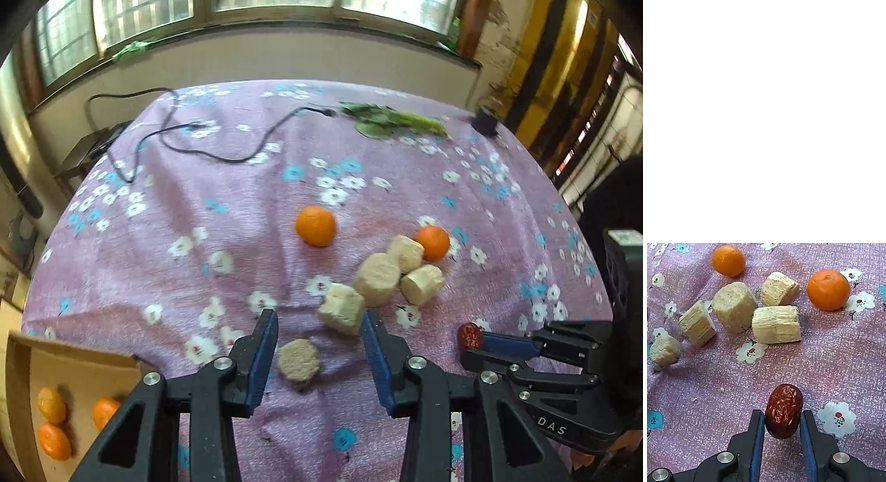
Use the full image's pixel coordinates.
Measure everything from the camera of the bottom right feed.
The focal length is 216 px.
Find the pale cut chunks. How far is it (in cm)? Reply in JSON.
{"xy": [734, 307], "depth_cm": 15.3}
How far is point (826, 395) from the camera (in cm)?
13.8
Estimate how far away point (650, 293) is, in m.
0.201
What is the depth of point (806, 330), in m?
0.161
